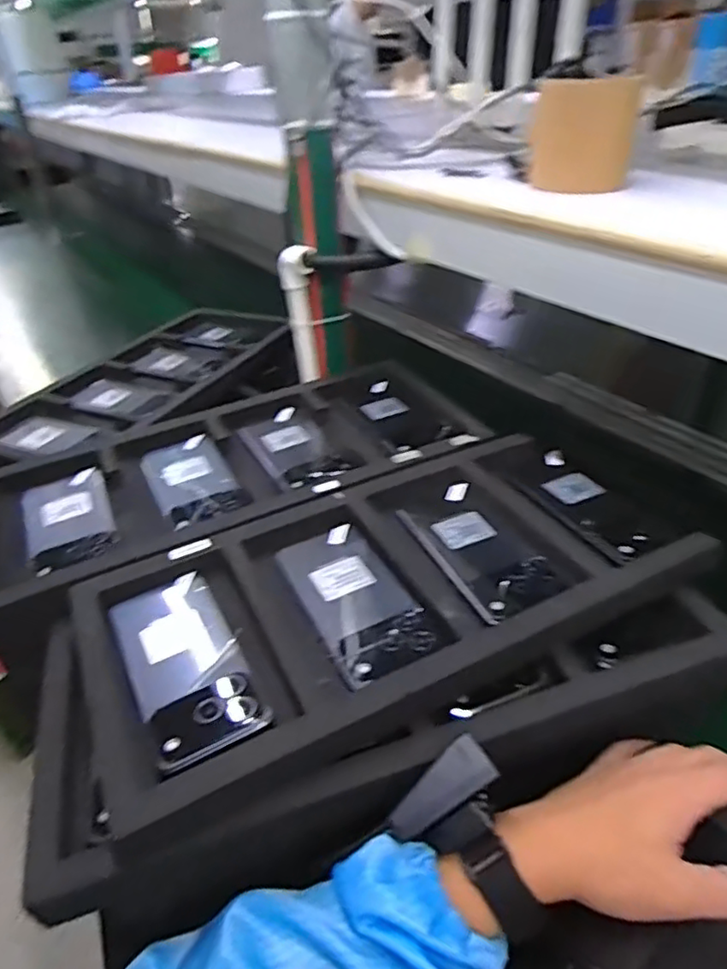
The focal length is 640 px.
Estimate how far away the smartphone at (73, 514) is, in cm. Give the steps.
Opposite edges: (24, 535), (111, 505)
Physical size across the line of sight ≈ 8.6 cm
Apparent size = √((111 - 24)² + (535 - 505)²) = 92 px
Distance from the camera = focal length · physical size / apparent size = 640 · 8.6 / 92 = 59.8 cm
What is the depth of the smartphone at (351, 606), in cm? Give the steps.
Opposite edges: (323, 533), (401, 668)
Physical size across the line of sight ≈ 11.8 cm
Apparent size = √((401 - 323)² + (668 - 533)²) = 156 px
Distance from the camera = focal length · physical size / apparent size = 640 · 11.8 / 156 = 48.4 cm
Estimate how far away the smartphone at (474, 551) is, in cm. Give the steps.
Opposite edges: (437, 489), (535, 605)
Physical size across the line of sight ≈ 12.3 cm
Apparent size = √((535 - 437)² + (605 - 489)²) = 152 px
Distance from the camera = focal length · physical size / apparent size = 640 · 12.3 / 152 = 51.8 cm
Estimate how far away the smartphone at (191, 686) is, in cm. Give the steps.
Opposite edges: (145, 592), (220, 752)
Physical size across the line of sight ≈ 12.3 cm
Apparent size = √((220 - 145)² + (752 - 592)²) = 177 px
Distance from the camera = focal length · physical size / apparent size = 640 · 12.3 / 177 = 44.5 cm
